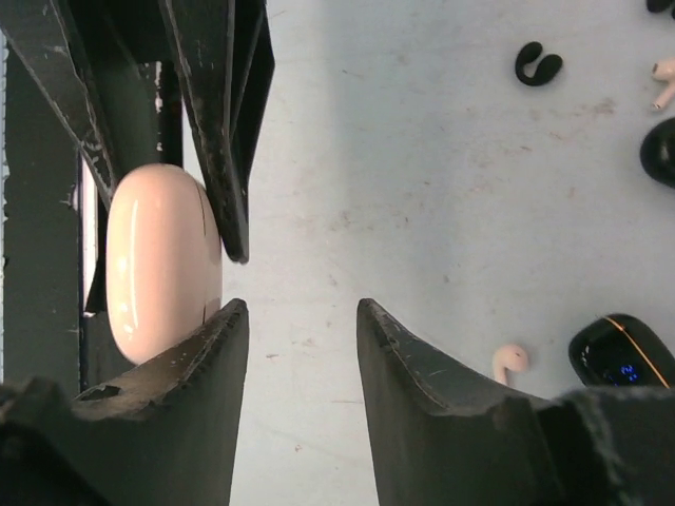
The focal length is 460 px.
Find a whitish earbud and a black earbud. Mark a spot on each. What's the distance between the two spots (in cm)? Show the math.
Whitish earbud: pixel (672, 71), depth ≈ 25.9 cm
Black earbud: pixel (551, 63), depth ≈ 26.6 cm
Gap in the image plane ≈ 6.7 cm
Depth gap = 26.6 − 25.9 = 0.7 cm
Straight-line distance = √(gap in the image plane² + depth gap²) = √(6.7² + 0.7²) = 6.7 cm
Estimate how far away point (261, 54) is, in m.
0.157
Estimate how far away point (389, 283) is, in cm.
28.1
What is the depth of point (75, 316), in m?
0.304
